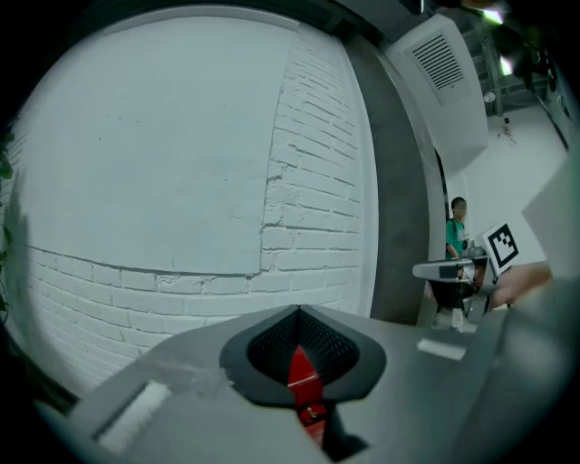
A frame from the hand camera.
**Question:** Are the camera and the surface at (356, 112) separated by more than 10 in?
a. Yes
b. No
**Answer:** a.

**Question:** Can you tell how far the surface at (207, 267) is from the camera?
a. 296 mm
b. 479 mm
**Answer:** a.

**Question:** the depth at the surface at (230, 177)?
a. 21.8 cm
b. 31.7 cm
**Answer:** b.

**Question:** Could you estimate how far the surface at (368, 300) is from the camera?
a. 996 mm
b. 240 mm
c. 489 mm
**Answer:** c.

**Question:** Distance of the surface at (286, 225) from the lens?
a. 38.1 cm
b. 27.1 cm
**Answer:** a.

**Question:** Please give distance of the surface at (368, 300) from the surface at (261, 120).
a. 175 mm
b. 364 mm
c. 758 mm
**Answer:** c.

